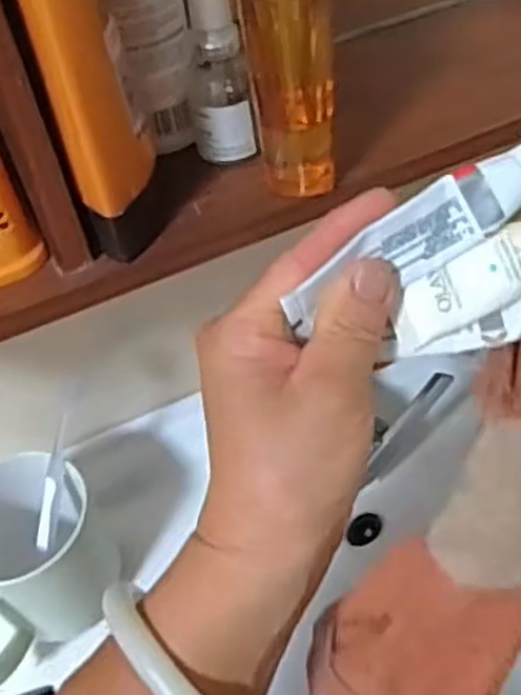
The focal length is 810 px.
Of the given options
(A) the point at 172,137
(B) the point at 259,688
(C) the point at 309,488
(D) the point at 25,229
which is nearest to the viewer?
(C) the point at 309,488

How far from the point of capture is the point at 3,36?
26.7 cm

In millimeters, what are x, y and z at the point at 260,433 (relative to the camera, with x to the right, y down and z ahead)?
(0, 26, 261)

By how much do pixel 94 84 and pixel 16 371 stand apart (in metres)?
0.387

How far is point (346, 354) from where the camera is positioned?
264mm

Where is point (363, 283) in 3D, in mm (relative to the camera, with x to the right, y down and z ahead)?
(35, -22, 274)

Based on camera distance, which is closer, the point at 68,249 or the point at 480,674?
the point at 480,674

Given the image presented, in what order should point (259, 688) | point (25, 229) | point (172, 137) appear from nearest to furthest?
point (259, 688), point (25, 229), point (172, 137)

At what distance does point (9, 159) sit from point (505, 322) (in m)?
0.197

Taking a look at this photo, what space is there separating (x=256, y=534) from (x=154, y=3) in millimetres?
225

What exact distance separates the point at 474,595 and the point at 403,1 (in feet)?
1.149

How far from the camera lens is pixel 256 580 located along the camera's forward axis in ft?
0.861

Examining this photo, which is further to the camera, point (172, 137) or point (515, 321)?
point (172, 137)

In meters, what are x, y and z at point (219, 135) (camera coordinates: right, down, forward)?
(-0.019, -0.099, 0.371)

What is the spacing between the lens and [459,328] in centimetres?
29.0

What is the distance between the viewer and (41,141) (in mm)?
304

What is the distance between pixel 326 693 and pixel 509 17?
0.361 m

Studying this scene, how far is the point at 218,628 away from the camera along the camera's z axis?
0.264m

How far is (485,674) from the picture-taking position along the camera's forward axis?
296 mm

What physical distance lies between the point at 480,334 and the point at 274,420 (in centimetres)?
8.7

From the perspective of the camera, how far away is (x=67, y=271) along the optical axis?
0.351 m

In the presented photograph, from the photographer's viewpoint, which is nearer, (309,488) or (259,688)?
(309,488)

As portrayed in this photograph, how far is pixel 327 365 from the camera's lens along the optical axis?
0.860ft
